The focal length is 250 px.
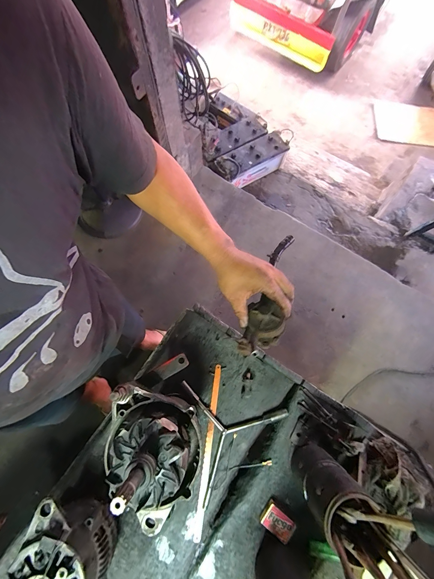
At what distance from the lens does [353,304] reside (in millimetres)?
1504

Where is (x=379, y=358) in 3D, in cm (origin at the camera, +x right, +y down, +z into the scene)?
(90.4, 38.5, 138.1)

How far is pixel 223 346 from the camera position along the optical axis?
54.3 cm

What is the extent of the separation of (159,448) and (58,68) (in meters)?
0.394

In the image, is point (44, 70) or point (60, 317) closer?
point (44, 70)

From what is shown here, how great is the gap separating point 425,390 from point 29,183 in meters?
1.822

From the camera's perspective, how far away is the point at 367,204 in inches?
86.05

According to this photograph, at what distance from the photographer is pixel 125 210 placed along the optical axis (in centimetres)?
151.1

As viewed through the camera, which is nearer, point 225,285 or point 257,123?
point 225,285

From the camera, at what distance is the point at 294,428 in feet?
1.634

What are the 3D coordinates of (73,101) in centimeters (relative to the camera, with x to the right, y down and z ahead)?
(-12.2, -16.0, 21.2)

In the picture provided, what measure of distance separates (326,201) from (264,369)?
5.849ft

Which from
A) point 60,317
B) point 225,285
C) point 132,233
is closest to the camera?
point 60,317

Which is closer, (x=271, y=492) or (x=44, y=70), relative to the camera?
(x=44, y=70)

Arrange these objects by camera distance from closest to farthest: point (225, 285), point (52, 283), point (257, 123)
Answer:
1. point (52, 283)
2. point (225, 285)
3. point (257, 123)

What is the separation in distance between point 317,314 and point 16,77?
147.6 cm

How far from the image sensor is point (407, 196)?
1.946 metres

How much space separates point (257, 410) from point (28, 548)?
405mm

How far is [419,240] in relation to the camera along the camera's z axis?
1.819 m

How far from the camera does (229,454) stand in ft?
1.633

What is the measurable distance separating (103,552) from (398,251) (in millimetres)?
2144

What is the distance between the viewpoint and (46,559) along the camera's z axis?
34.7cm

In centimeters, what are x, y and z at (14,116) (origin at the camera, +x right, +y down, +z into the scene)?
(-14.4, -12.3, 17.6)
